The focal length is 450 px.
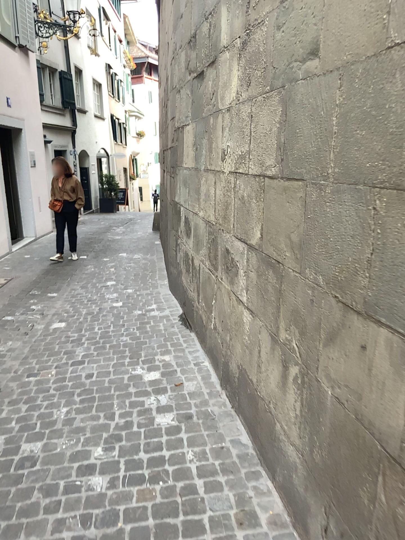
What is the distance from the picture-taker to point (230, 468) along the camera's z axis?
7.09 feet

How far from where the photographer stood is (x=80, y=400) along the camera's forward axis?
282cm

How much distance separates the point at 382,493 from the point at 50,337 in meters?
3.21

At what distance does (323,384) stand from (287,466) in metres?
0.55

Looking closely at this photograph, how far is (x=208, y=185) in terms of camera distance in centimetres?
310

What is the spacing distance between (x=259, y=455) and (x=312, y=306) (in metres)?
0.99

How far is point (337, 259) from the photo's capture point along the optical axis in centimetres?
143

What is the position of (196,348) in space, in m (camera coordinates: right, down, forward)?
(-0.04, 0.66, 3.54)

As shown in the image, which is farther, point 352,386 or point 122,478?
point 122,478

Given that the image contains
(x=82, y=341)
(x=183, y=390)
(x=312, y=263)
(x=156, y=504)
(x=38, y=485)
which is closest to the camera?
(x=312, y=263)

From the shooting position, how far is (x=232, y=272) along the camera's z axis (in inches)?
104

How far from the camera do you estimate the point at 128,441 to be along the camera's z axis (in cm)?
240

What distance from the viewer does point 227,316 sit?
273cm

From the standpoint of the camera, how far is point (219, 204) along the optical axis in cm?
287

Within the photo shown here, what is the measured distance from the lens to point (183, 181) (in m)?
4.01

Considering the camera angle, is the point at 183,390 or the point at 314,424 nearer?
the point at 314,424

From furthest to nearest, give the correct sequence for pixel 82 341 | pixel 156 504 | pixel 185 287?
pixel 185 287 > pixel 82 341 > pixel 156 504

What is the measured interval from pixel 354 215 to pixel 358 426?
616mm

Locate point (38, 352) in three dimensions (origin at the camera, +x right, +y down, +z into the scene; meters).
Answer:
(-1.30, 0.70, 3.59)

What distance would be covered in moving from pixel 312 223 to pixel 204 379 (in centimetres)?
173

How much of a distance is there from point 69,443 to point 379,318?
1.86m

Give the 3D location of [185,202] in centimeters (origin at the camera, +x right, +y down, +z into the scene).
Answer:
(-14, -54, 395)
